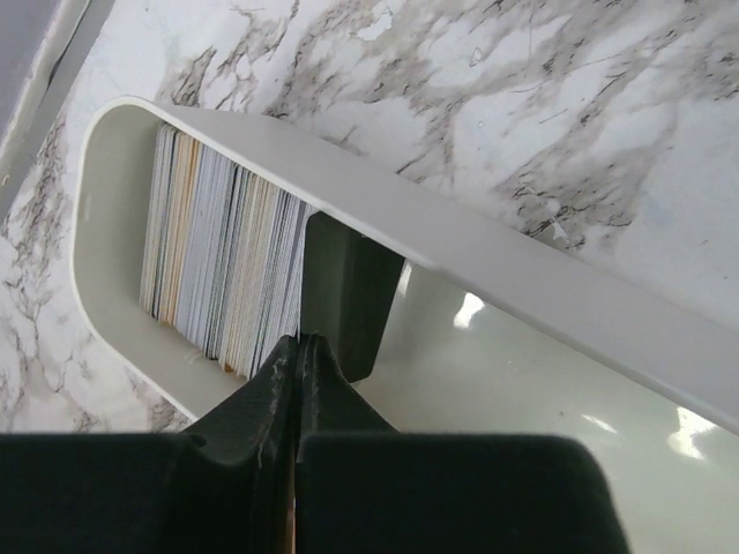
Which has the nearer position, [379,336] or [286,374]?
[286,374]

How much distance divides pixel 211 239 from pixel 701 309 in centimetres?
17.3

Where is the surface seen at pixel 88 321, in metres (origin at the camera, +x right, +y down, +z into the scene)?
(-0.118, 0.019, 0.200)

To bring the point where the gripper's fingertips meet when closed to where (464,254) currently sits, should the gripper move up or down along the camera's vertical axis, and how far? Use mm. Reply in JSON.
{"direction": "up", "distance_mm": 27}

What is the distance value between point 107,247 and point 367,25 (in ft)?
0.47

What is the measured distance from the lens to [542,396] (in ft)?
0.65

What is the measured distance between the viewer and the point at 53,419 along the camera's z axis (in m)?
0.39

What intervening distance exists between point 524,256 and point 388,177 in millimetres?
65

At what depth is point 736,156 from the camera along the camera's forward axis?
16.0cm

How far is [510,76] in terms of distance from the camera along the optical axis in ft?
0.60

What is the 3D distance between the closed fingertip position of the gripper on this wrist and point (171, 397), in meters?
0.07

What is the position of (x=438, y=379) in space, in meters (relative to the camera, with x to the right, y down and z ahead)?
(0.029, 0.044, 0.218)

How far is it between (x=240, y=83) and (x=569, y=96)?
0.484ft

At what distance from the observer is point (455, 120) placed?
195mm

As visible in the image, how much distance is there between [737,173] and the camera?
0.16 metres

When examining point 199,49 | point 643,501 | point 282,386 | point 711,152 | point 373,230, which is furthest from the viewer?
point 199,49

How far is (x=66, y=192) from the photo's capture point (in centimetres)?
32.2

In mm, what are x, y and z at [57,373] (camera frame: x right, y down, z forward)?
(-248, 77, 375)

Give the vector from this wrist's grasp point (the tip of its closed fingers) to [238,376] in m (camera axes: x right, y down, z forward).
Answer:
(-0.035, 0.021, 0.057)

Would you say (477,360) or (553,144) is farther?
(477,360)

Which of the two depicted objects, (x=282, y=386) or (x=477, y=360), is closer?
(x=282, y=386)

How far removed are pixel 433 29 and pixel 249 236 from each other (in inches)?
4.12

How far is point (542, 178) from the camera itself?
186 millimetres

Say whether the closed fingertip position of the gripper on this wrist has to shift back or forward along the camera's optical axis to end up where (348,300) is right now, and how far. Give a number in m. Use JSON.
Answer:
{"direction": "forward", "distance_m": 0.021}

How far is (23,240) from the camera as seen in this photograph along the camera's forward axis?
360mm

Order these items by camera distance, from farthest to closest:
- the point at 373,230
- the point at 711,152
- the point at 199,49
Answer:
the point at 199,49 → the point at 711,152 → the point at 373,230

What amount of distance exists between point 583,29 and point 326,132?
0.10 meters
